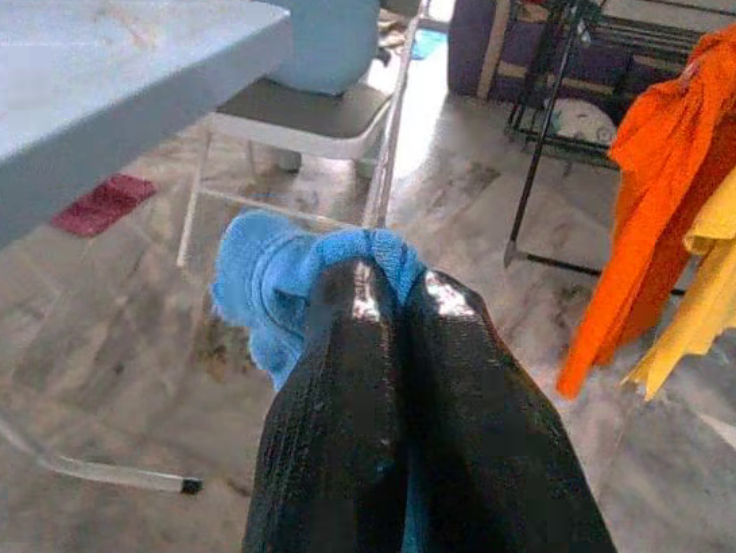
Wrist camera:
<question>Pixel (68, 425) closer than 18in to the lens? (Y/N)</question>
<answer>N</answer>
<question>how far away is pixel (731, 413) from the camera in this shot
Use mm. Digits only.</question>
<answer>1128</answer>
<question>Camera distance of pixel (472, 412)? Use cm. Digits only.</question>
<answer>6.3</answer>
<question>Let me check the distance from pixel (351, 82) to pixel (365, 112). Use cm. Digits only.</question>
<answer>8.4</answer>
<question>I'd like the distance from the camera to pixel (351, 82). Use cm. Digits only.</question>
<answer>110.5</answer>
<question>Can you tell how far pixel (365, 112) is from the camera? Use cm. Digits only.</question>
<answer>107.2</answer>
